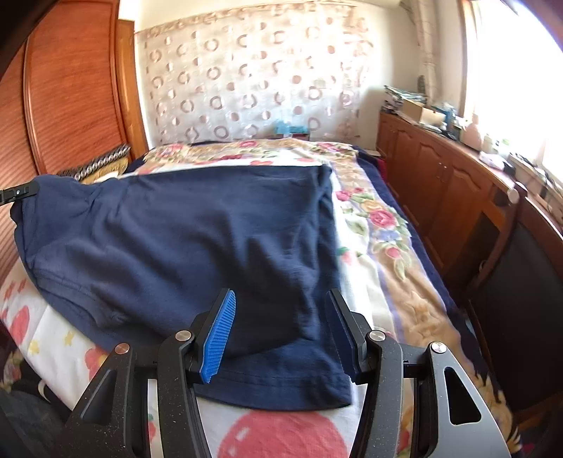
Input: does the camera sit more than 20 centimetres from point [221, 414]
a: Yes b: No
Output: b
Input: Under 3 centimetres from the camera, point [141, 352]?
a: No b: Yes
Output: a
Input: Depth reading at point [356, 156]?
a: 214 centimetres b: 113 centimetres
Output: b
Input: Tell me whether point [398, 100] is closer to the camera than point [349, 332].
a: Yes b: No
Output: b
Input: Tell me how far it is between point [398, 100] and point [349, 332].
a: 192 centimetres b: 97 centimetres
Output: a
Input: Report the depth difference of point [227, 257] with respect to point [201, 329].
a: 16 centimetres b: 11 centimetres c: 34 centimetres d: 23 centimetres
Output: b
